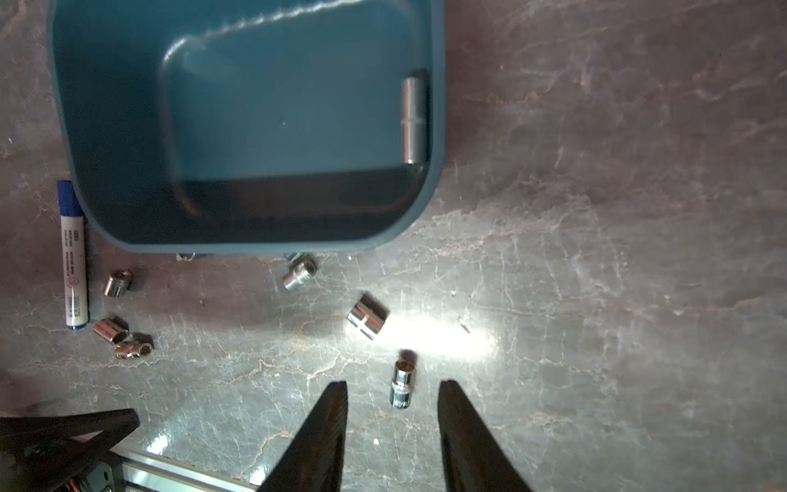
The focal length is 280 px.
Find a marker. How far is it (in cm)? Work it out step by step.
Position in the image: (74, 264)
Opposite edges: (69, 181), (79, 328)
Span in the image = sqrt((79 - 69)**2 + (328 - 181)**2) = 147 px
Real span ~ 14.3 cm
Depth = focal length * real span / span in the image = 280 * 14.3 / 147 = 27.2 cm
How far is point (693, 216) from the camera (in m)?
0.162
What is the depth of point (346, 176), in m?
0.204
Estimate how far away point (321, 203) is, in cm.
21.2
